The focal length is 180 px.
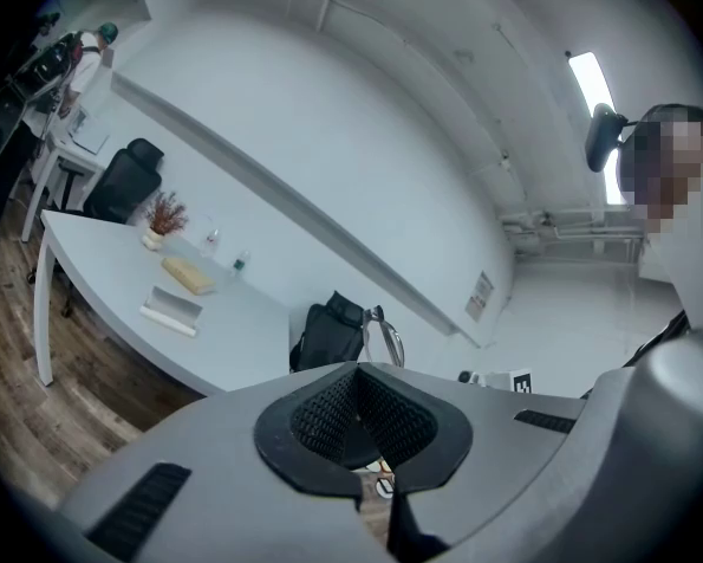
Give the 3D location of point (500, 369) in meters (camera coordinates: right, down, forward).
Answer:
(1.938, 1.168, 1.809)

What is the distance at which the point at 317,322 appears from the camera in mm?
1128

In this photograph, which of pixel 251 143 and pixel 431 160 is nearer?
pixel 251 143

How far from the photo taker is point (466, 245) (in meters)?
1.71

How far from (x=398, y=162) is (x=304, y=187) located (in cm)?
83.4

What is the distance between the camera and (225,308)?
662 mm

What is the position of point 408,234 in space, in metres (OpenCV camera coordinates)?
(0.474, -0.390, 1.426)

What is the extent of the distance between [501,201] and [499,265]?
849mm

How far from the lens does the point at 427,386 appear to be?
0.08m

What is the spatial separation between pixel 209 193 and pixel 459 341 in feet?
9.71

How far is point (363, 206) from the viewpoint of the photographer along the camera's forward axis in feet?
4.14

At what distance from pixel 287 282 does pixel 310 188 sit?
0.69 m

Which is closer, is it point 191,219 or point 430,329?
point 191,219

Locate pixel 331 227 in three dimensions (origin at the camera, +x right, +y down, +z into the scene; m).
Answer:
(-0.156, -0.417, 1.342)

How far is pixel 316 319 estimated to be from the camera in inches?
44.22

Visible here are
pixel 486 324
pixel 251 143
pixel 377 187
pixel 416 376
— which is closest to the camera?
pixel 416 376

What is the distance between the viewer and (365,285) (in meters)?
1.52

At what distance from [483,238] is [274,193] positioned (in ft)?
7.38

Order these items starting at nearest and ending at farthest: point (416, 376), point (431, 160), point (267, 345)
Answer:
point (416, 376) < point (267, 345) < point (431, 160)

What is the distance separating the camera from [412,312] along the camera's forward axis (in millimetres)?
1736

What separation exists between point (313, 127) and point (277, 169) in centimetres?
44.4

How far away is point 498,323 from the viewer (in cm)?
215.3
